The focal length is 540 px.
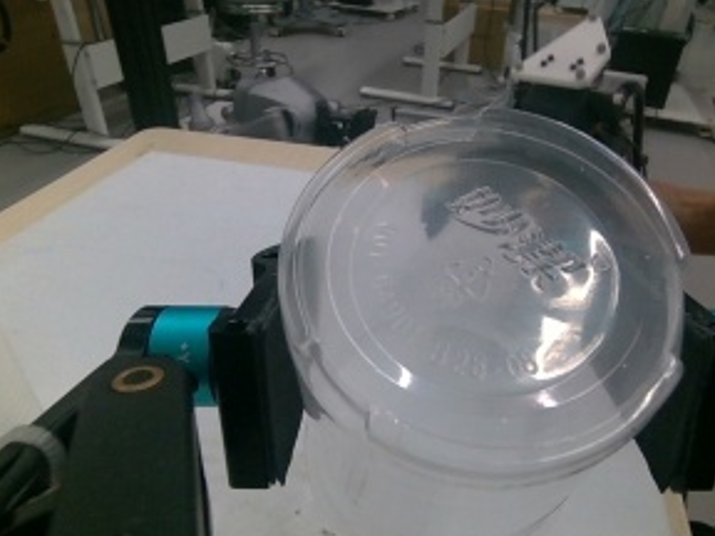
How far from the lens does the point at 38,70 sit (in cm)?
230.6

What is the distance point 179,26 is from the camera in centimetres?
237.5

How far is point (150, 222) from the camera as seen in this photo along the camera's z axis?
50.2 centimetres

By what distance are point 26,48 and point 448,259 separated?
2.663 meters

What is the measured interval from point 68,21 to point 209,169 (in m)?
1.745

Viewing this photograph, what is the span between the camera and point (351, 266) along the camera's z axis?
8.8 cm

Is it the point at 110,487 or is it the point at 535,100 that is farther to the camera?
the point at 535,100

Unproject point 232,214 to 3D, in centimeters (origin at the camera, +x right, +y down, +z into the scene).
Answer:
(-11.5, -4.9, 51.6)

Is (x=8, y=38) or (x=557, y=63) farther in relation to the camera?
(x=8, y=38)

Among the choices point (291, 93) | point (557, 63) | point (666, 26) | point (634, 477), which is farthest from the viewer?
point (666, 26)

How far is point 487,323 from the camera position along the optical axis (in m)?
0.082

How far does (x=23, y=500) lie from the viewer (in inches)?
2.57

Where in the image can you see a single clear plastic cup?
[487, 313]

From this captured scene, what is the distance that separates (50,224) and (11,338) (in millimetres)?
154

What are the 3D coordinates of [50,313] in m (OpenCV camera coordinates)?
(-0.213, 0.033, 0.395)

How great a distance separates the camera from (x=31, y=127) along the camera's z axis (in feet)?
7.327

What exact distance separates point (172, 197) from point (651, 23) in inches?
114.33

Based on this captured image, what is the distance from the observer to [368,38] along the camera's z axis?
3915mm
